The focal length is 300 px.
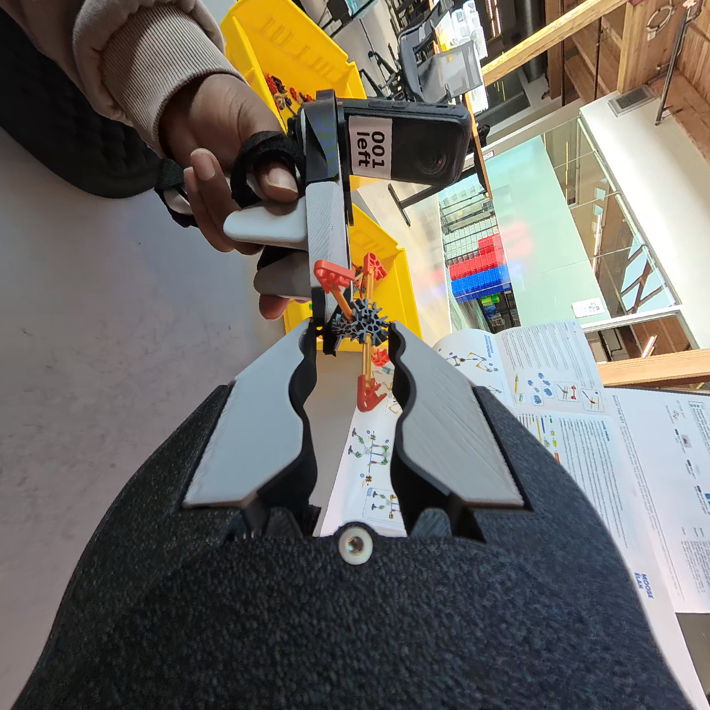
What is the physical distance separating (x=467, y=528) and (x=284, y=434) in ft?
0.155

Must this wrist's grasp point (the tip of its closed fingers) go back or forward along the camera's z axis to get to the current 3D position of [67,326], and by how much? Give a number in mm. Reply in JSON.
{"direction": "forward", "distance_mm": 64}

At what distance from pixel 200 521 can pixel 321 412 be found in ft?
1.269

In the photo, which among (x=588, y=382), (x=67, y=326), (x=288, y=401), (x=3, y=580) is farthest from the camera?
(x=588, y=382)

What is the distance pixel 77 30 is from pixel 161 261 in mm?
152

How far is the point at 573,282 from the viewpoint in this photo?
12.828ft

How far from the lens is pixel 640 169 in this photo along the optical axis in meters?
3.946

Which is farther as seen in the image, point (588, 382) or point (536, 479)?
point (588, 382)

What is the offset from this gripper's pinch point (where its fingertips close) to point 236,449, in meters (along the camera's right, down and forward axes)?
(-0.029, 0.038, -0.079)

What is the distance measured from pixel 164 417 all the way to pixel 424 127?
0.296m

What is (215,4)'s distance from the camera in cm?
42.6

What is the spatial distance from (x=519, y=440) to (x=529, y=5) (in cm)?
816.0

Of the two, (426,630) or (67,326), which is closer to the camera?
(426,630)

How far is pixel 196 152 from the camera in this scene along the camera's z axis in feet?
0.522

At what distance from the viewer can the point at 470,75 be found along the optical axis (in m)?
3.015

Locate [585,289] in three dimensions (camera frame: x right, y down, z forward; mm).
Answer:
(2937, -830, 3789)

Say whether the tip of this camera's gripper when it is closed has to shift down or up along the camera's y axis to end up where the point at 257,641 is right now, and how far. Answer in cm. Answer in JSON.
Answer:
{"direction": "down", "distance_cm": 5.4}

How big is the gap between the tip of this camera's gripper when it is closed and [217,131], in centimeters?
15.0

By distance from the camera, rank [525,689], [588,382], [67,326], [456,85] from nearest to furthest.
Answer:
1. [525,689]
2. [67,326]
3. [588,382]
4. [456,85]

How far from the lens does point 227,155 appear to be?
18.4 centimetres

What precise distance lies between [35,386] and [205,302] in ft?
0.493

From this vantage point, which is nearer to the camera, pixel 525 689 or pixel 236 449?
pixel 525 689

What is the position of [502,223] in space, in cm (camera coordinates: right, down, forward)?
(243.2, -217.0, 491.7)

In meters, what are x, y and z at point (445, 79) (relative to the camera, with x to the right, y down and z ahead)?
(0.918, -2.810, 3.036)

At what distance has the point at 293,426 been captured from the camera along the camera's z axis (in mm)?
80

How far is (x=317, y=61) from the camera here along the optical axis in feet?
1.701

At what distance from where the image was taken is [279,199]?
146mm
